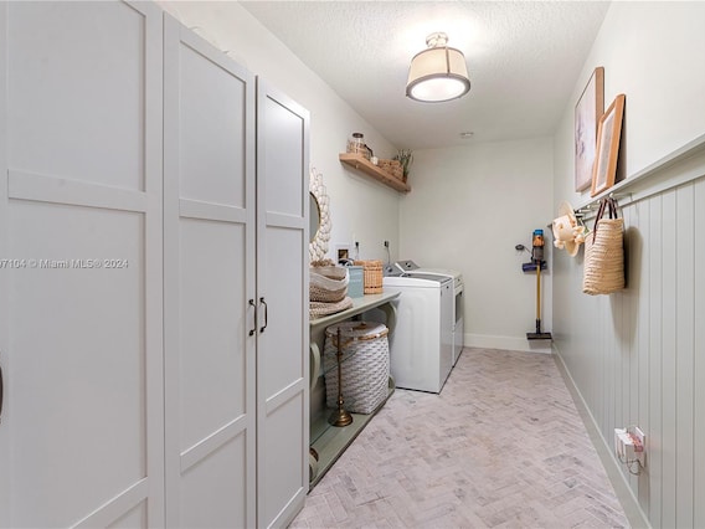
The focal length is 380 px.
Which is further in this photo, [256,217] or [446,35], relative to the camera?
[446,35]

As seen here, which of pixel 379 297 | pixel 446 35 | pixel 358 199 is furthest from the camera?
pixel 358 199

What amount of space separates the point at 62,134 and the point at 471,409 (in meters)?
2.74

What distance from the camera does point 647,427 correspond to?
52.6 inches

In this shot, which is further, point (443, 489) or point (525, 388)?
point (525, 388)

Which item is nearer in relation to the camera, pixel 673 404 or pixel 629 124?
pixel 673 404

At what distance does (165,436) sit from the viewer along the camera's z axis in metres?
1.06

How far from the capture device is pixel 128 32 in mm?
946

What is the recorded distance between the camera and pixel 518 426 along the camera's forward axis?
7.91 feet

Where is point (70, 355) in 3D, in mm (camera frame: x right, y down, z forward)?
(-613, 199, 846)

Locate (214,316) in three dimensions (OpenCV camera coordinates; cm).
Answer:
(-44, 16, 122)

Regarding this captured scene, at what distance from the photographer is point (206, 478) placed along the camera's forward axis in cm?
120

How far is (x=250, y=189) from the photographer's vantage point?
1.37 meters

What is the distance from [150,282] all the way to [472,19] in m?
2.05

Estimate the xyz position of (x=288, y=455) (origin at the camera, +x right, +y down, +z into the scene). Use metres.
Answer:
(-0.27, 0.80, 1.59)

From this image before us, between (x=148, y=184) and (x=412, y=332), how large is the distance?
2.47 metres

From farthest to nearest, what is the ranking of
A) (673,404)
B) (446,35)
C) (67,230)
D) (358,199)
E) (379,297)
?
(358,199)
(379,297)
(446,35)
(673,404)
(67,230)

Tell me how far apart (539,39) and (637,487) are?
2.32m

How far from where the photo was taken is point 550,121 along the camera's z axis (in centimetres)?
356

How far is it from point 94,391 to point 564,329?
3.41 metres

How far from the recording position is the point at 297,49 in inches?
93.4

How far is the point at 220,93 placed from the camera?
1244mm

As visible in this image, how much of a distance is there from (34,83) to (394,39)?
76.0 inches
